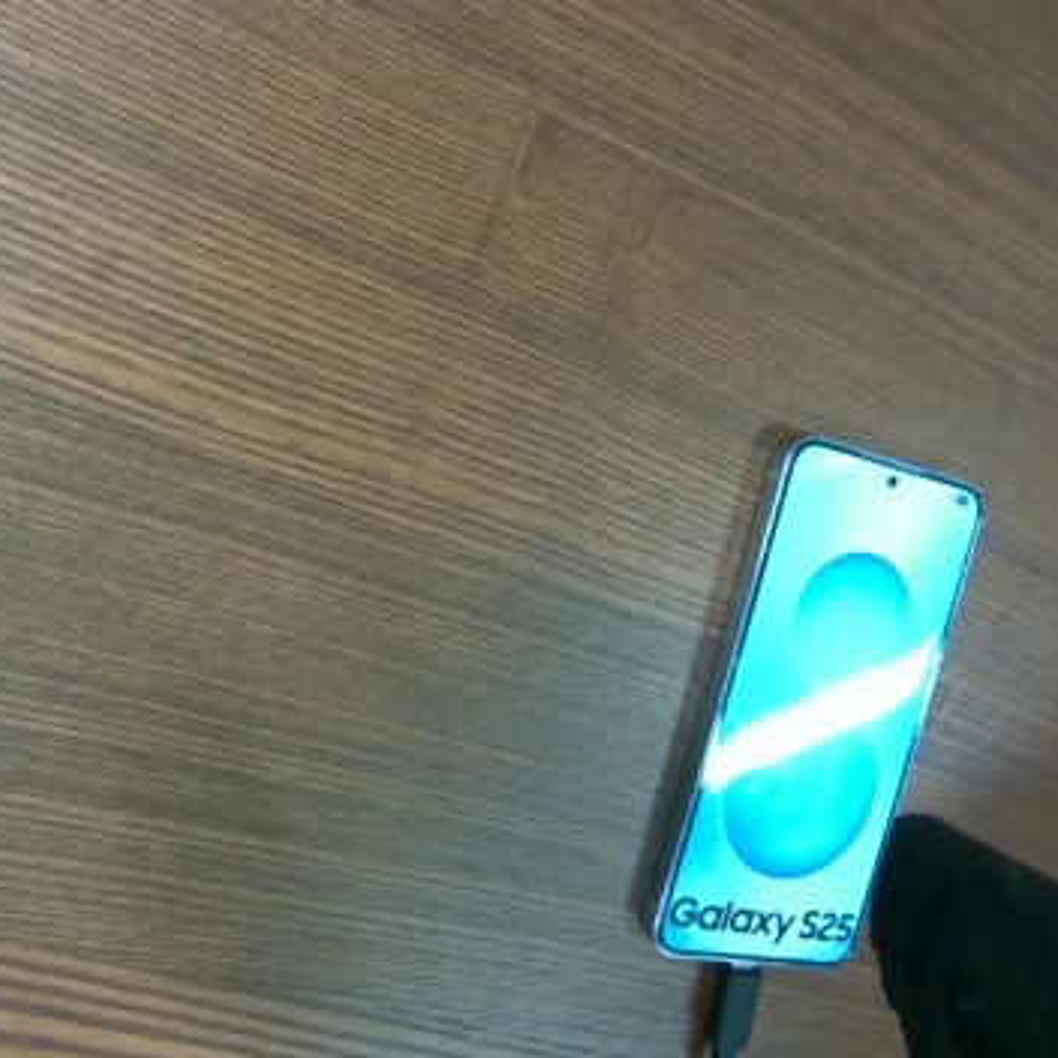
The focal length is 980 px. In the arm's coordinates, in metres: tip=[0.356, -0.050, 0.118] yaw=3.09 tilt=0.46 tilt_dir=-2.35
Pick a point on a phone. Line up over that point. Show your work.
Phone: pixel (873, 521)
Spot straight below the gripper: (225, 599)
Gap right in the image ≈ 0.173 m
Gap up in the image ≈ 0.015 m
Image right, in the arm's axes = (cos(yaw), sin(yaw)) = (cos(3.09), sin(3.09)) = (-0.999, 0.052)
Image up, in the arm's axes = (-sin(yaw), cos(yaw)) = (-0.052, -0.999)
Move = gap right × image right + gap up × image up = 0.173 × (-0.999, 0.052) + 0.015 × (-0.052, -0.999) = (-0.174, -0.006) m
Target = tip + move = (0.356, -0.050) + (-0.174, -0.006) = (0.182, -0.056) m
Length of the move = √((-0.174)² + (-0.006)²) = 0.174 m
Lined up to begin with (within 0.02 m)? 0.174 ≥ 0.02, so no
